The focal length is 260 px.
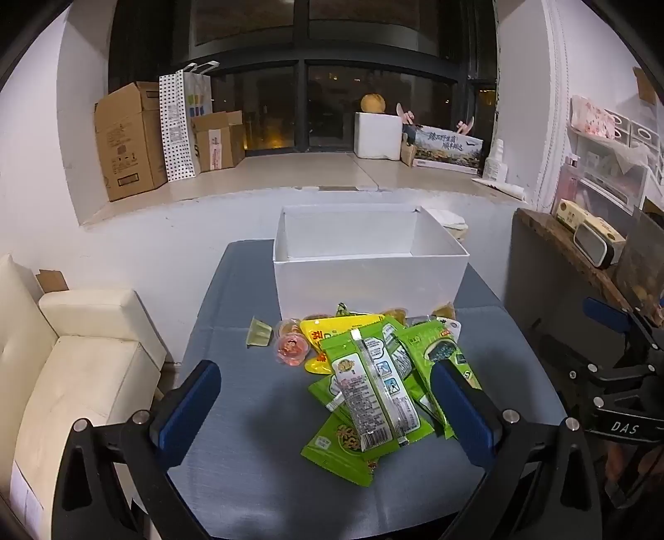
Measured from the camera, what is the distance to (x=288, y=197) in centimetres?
56.3

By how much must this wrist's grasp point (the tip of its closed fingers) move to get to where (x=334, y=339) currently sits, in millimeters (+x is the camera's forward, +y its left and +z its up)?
(173, -9, -27)

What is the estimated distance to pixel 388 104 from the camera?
2.870ft

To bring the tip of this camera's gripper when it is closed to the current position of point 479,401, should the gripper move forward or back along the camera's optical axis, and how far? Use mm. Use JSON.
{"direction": "back", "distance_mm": 59}

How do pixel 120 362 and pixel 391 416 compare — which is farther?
pixel 120 362

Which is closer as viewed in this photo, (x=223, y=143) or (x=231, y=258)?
(x=231, y=258)

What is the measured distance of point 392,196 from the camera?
0.582m

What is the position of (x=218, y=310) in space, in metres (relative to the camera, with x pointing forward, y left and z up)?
(0.418, 0.191, -0.041)

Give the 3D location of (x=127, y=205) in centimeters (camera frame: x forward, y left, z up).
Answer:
(57.5, 61.2, 25.1)

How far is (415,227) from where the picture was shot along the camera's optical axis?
1.712 feet

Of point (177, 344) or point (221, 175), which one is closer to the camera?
point (221, 175)

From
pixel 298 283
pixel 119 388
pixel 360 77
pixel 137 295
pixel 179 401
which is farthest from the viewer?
pixel 360 77

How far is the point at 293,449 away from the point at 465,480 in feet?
0.673

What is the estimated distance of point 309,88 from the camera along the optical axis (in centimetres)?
82.1

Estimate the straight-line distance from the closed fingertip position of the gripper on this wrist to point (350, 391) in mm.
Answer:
149

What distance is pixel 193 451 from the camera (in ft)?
0.741

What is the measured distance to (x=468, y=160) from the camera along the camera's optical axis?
801mm

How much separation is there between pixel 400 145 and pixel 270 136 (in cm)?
54.4

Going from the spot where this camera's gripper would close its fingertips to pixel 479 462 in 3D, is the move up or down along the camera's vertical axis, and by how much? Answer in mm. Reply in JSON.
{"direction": "down", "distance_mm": 22}

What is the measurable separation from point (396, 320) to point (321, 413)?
0.590 ft

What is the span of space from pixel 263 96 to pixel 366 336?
3.441 ft

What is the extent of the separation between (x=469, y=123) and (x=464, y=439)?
1095mm

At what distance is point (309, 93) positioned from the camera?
837 mm

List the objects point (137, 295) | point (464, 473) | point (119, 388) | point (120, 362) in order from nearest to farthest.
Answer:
point (464, 473)
point (119, 388)
point (120, 362)
point (137, 295)

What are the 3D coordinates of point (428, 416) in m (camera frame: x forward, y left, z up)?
(0.269, -0.124, -0.159)

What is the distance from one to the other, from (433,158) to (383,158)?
19.3 cm

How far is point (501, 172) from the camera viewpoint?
68.7 cm
